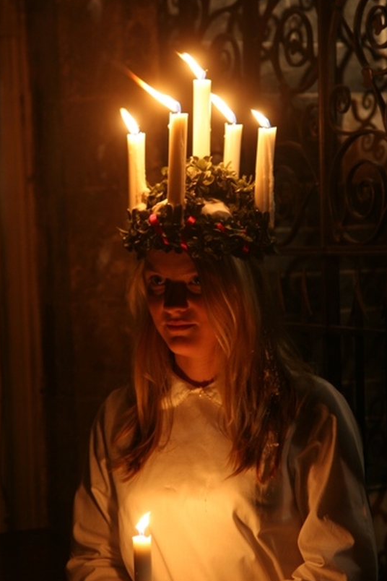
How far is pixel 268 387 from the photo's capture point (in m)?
2.46

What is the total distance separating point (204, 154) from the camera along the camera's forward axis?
2500 mm

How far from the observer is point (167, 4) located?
11.9ft

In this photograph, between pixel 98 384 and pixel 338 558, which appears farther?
pixel 98 384

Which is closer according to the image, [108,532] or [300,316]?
[108,532]

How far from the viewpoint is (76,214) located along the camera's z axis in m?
3.61

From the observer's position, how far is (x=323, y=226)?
3.11m

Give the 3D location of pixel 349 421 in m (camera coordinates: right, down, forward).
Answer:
(0.36, 0.30, 2.39)

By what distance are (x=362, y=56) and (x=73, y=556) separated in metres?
1.59

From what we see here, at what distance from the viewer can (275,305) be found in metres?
2.55

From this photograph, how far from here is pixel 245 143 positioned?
343 centimetres

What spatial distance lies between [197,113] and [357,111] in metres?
1.24

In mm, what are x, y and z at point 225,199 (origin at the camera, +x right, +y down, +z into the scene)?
(77, -218, 2463)

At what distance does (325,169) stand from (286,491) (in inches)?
44.1

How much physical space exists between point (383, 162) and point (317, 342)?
0.81 meters

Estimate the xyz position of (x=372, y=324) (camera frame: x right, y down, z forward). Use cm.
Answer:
(68, 13, 391)

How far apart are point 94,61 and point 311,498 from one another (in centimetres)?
186

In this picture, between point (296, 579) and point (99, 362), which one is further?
point (99, 362)

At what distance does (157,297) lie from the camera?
2.46 meters

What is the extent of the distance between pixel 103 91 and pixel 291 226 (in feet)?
2.65

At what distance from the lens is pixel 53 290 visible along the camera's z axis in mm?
3713
